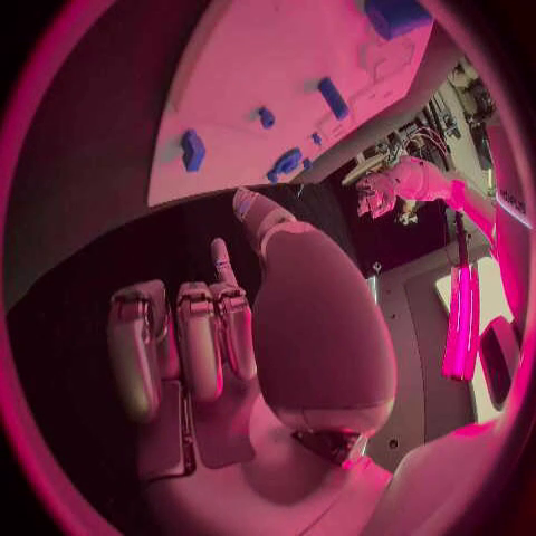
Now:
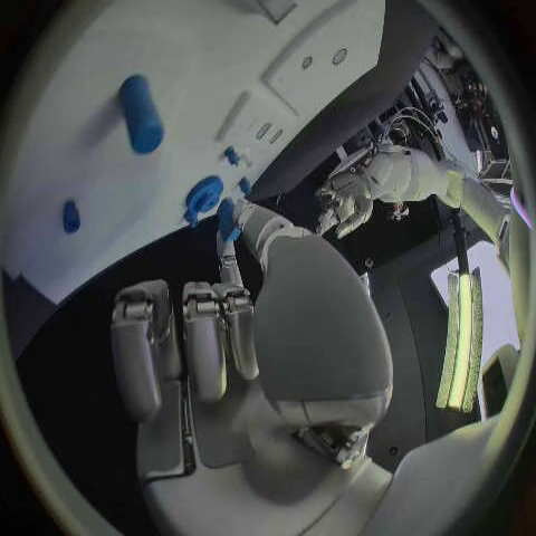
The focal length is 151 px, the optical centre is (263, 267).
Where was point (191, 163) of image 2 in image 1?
[297, 133]
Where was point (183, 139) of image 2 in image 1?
[307, 116]
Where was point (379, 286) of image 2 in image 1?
[386, 289]
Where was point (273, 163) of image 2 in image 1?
[324, 152]
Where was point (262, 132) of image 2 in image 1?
[336, 128]
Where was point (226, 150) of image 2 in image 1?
[313, 133]
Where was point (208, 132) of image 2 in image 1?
[316, 118]
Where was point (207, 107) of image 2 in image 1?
[325, 105]
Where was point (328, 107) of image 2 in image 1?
[369, 120]
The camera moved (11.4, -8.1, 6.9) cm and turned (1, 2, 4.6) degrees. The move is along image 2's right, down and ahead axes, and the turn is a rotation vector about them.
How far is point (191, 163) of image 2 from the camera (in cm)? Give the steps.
Same point in image 1: (297, 133)
Lens distortion: too large to triangulate
Depth by eye ≈ 14.2 cm
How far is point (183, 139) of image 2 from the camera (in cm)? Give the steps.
Same point in image 1: (307, 116)
Lens distortion: too large to triangulate
Depth by eye ≈ 10.6 cm
